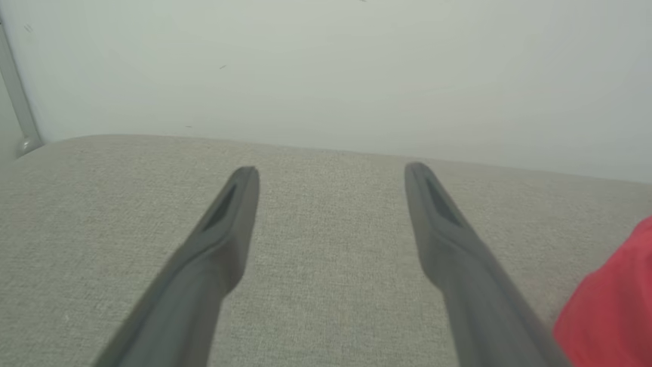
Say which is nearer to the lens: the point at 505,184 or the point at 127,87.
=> That would be the point at 505,184.
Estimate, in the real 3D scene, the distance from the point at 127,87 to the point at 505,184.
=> About 58.5 centimeters.
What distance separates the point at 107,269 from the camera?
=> I'd estimate 27.6 centimeters.
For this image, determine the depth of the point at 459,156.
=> Approximately 61.5 centimeters.
